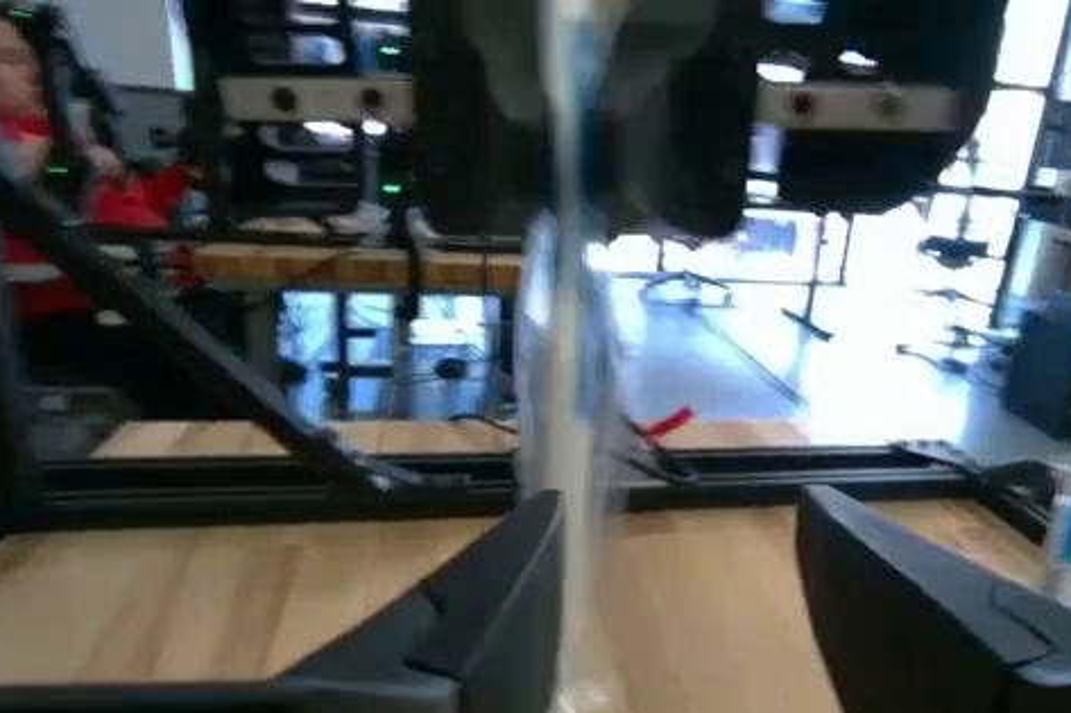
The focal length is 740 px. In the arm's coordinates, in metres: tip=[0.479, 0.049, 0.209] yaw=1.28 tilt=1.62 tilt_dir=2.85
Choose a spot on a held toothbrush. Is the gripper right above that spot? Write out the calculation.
Held toothbrush: pixel (573, 385)
Going straight down, the gripper lands: below the image
Offset right in the image ≈ -0.021 m
Offset up in the image ≈ 0.041 m
Image right, in the arm's axes = (cos(yaw), sin(yaw)) = (cos(1.28), sin(1.28)) = (0.287, 0.958)
Image up, in the arm's axes = (-sin(yaw), cos(yaw)) = (-0.958, 0.287)
Move = offset right * image right + offset up * image up = -0.021 * (0.287, 0.958) + 0.041 * (-0.958, 0.287) = (-0.045, -0.008) m
Goal = tip + move = (0.479, 0.049) + (-0.045, -0.008) = (0.434, 0.041) m
Distance to move = sqrt((-0.045)^2 + (-0.008)^2) = 0.046 m
Lined up (within 0.02 m)? 0.046 >= 0.02, so no
